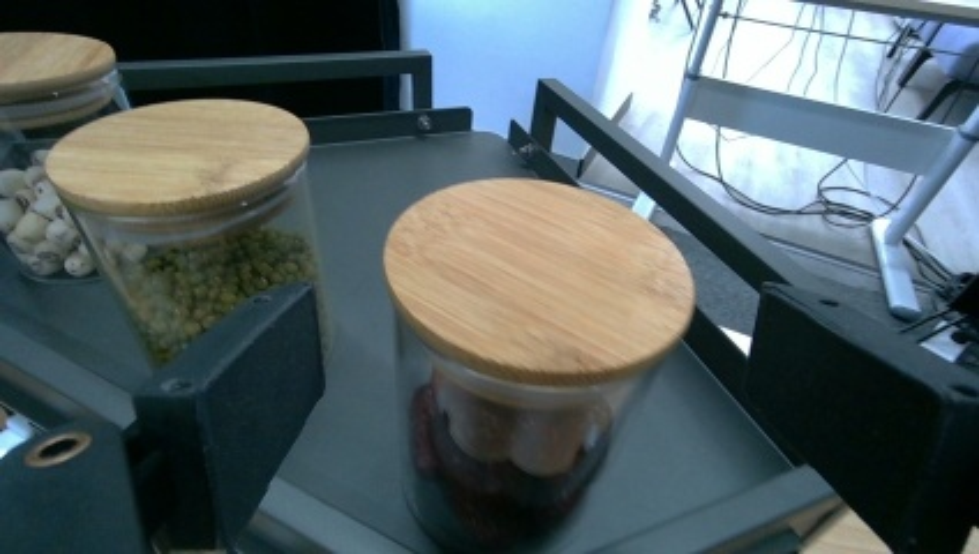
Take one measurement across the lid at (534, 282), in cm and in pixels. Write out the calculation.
Physical span ≈ 6.3 cm
Endpoints: (389, 282), (691, 282)
Apparent span = 691 − 389 = 302 px
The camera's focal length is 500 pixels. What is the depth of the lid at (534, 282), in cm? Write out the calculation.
Distance = focal length × physical span ÷ apparent span = 500 × 6.3 ÷ 302 = 10.4 cm
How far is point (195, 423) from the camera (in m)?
0.06
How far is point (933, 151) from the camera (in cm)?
140.4
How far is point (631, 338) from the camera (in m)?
0.09
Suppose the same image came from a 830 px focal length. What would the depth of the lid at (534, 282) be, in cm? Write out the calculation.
Distance = focal length × physical span ÷ apparent span = 830 × 6.3 ÷ 302 = 17.3 cm
